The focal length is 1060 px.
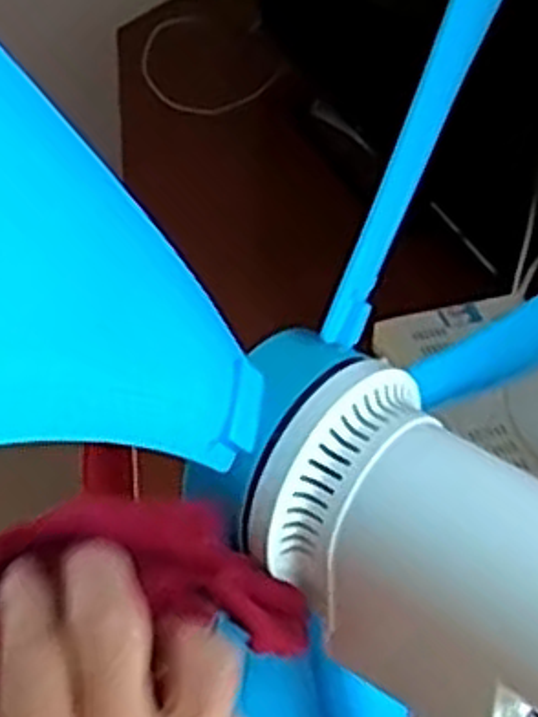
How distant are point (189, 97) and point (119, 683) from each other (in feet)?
4.516

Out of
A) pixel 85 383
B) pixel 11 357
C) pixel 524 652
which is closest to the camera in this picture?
pixel 11 357

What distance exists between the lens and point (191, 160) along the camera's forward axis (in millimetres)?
1573

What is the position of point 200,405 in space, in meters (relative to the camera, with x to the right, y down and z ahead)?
(-0.022, 0.015, 0.334)

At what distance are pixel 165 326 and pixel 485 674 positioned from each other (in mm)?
151

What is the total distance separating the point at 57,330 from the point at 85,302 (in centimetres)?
1.6

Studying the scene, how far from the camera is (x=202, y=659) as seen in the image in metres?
0.309

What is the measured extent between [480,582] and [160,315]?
13.3cm

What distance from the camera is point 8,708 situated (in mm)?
288

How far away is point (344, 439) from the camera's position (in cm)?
35.6

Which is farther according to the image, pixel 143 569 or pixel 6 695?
pixel 143 569

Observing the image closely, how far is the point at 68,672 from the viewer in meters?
0.296

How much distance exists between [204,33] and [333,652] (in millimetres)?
1346

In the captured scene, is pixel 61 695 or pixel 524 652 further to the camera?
pixel 524 652

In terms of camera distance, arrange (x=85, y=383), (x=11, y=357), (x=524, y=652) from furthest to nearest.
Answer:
(x=524, y=652), (x=85, y=383), (x=11, y=357)

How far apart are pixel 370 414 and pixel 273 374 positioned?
0.039m

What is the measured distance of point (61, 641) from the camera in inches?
11.94

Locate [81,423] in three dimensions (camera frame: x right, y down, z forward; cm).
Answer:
(-5.1, 1.8, 28.2)

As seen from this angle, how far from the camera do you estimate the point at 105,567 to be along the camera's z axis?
32.5 cm

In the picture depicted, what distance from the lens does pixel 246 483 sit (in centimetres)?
35.7

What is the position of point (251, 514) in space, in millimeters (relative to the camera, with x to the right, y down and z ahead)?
(-6, 54, 360)

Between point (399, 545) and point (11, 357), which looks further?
point (399, 545)

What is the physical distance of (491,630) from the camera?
13.22 inches
